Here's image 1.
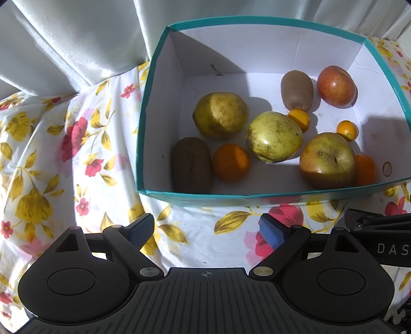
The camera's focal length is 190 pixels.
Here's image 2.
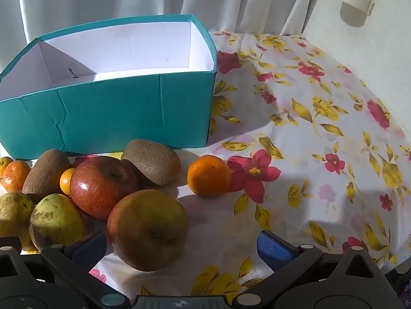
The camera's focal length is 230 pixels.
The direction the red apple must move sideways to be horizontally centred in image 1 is left.
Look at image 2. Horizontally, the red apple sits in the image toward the left.
